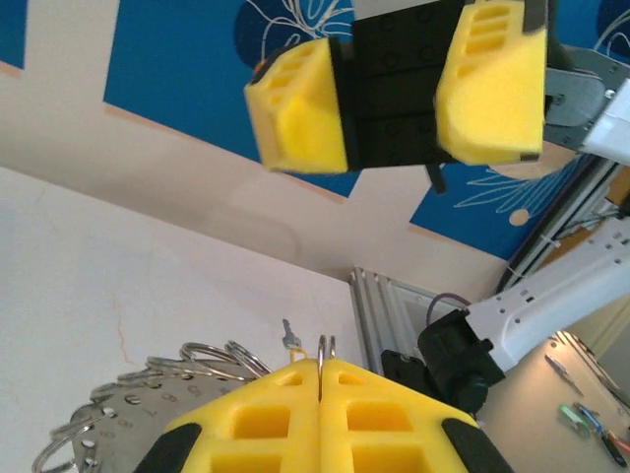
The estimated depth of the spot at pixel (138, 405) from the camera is 11.8 centimetres.
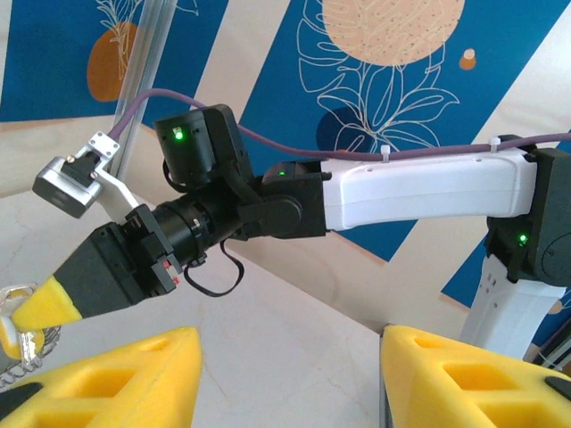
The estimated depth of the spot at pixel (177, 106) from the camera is 75.2 centimetres.
